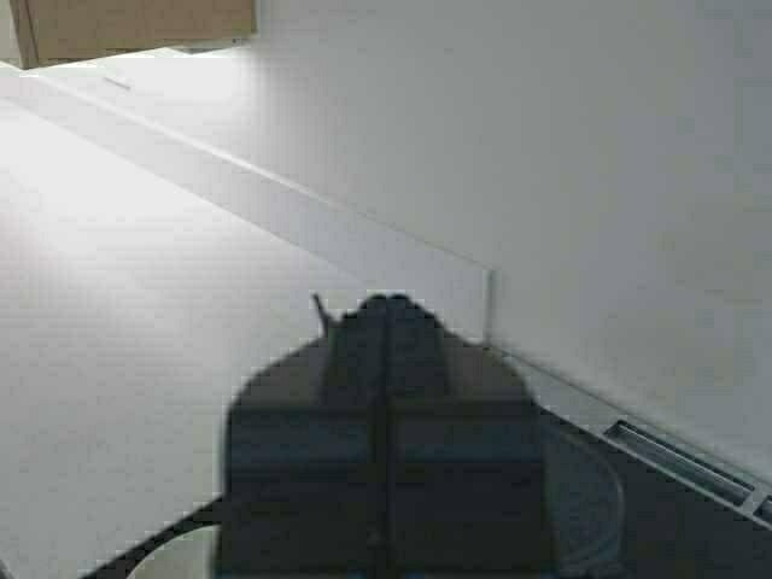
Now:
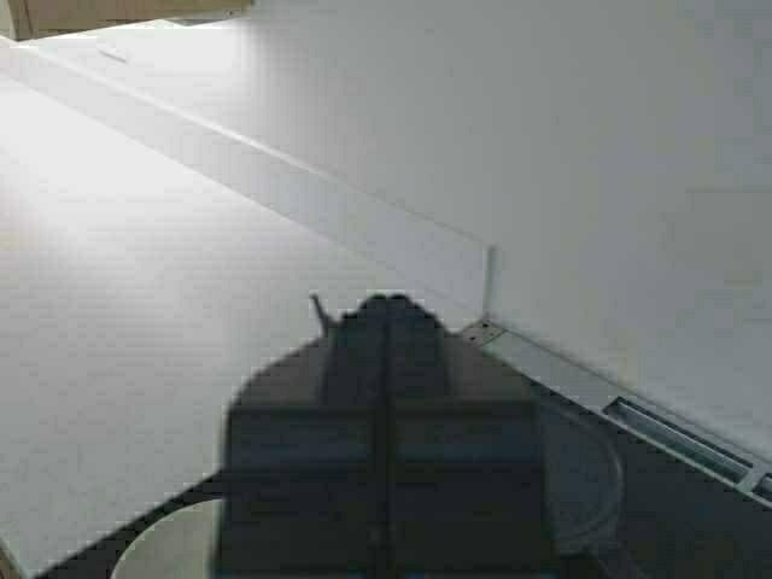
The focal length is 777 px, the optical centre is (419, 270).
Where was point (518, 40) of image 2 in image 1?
[517, 63]
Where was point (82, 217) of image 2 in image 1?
[85, 239]
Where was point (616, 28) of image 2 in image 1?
[614, 49]
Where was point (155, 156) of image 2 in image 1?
[159, 182]
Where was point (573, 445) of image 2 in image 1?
[572, 465]
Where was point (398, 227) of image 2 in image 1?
[398, 250]
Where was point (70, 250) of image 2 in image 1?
[72, 270]
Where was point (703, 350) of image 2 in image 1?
[703, 370]
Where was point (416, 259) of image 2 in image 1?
[416, 282]
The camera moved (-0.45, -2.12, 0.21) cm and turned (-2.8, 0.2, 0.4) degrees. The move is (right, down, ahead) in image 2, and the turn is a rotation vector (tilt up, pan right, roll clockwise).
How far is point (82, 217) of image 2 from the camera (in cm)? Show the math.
Same point in image 1: (85, 239)
Lens distortion: small
Corrected for the turn = (85, 239) rotated by (2.8, -0.2, -0.4) degrees = (80, 203)
Parallax in y = 203 - 217 = -14 px
Pixels from centre = 203 - 270 = -67 px
Depth = (focal length * move down - pixels from centre * move ahead) / parallax = (777 * (-2.12) - (-67) * 0.21) / (-14) = (-1647.24 - (-14.07)) / (-14) = -1633.17 / (-14) = 116.7 cm
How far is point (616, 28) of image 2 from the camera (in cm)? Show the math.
Same point in image 1: (614, 49)
Lens distortion: small
Corrected for the turn = (614, 49) rotated by (2.8, -0.2, -0.4) degrees = (612, 6)
Parallax in y = 6 - 28 = -22 px
Pixels from centre = 6 - 270 = -264 px
Depth = (focal length * move down - pixels from centre * move ahead) / parallax = (777 * (-2.12) - (-264) * 0.21) / (-22) = (-1647.24 - (-55.44)) / (-22) = -1591.8 / (-22) = 72.4 cm
